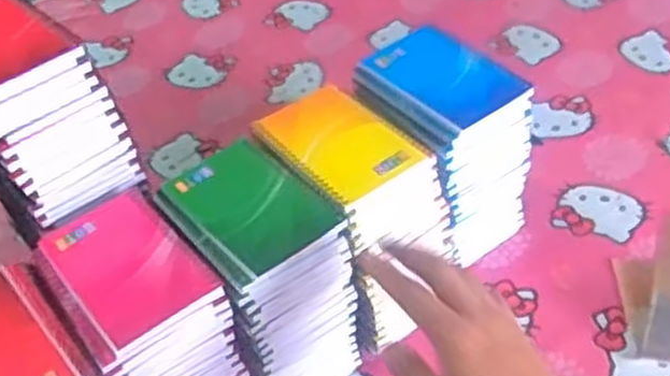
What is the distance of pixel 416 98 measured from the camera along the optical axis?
2.241ft

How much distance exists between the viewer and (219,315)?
1.916 feet

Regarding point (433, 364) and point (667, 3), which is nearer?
point (433, 364)

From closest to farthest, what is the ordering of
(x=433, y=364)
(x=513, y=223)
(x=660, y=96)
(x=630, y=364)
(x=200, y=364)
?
(x=433, y=364) → (x=200, y=364) → (x=630, y=364) → (x=513, y=223) → (x=660, y=96)

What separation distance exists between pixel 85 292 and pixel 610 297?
450mm

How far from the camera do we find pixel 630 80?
96.9cm

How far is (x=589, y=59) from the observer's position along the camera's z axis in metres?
0.998

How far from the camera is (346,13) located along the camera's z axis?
115.7 cm

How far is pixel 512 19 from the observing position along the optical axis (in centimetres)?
109.6

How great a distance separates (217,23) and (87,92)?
1.900ft

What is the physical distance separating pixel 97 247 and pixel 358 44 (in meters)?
0.581

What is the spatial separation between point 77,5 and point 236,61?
1.031ft

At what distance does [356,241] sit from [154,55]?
1.971 feet

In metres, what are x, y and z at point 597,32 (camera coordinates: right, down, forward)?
(0.326, -0.193, 1.034)

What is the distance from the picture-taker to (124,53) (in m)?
1.145

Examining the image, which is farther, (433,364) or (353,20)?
(353,20)

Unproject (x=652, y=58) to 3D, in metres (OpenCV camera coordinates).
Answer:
(0.378, -0.154, 0.993)

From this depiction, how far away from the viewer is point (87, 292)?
0.582 metres

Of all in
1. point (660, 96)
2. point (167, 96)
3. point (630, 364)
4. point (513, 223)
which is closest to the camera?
point (630, 364)

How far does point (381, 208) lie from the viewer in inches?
25.18

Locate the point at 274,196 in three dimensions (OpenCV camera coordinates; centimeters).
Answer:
(-4.5, 0.6, 62.9)

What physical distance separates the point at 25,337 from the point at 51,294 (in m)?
0.046

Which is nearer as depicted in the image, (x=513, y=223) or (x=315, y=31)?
(x=513, y=223)
